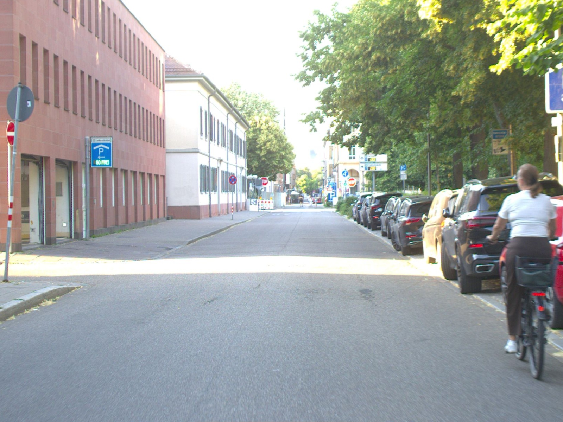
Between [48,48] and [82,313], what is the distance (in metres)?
17.9

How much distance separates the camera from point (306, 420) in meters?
8.24

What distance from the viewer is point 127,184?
47.7 meters

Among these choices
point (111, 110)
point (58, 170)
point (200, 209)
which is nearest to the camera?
point (58, 170)

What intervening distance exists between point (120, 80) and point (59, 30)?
38.2ft

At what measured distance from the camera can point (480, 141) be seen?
4849 centimetres

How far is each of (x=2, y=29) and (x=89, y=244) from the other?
8216mm

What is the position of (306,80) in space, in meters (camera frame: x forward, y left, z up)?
(49.22, -1.02, 5.30)

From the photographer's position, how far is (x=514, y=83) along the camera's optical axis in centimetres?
3212

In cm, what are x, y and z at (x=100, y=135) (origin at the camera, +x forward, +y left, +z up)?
(3887, 585, 241)

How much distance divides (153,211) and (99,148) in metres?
17.7

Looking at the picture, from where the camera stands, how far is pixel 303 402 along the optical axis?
9010 mm

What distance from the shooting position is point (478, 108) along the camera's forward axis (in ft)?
117

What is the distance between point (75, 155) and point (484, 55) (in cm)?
1302

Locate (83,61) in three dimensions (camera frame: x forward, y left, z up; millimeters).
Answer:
(37775, 6217, 4655)

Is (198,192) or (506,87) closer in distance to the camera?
(506,87)

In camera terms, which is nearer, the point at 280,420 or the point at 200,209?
the point at 280,420

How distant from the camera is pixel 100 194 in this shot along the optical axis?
1537 inches

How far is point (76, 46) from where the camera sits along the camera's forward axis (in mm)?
36739

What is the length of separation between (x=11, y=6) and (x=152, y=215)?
26.9 meters

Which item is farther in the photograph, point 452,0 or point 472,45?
point 472,45

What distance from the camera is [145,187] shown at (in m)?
53.8

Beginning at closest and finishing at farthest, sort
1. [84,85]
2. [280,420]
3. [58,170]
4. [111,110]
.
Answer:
[280,420] < [58,170] < [84,85] < [111,110]
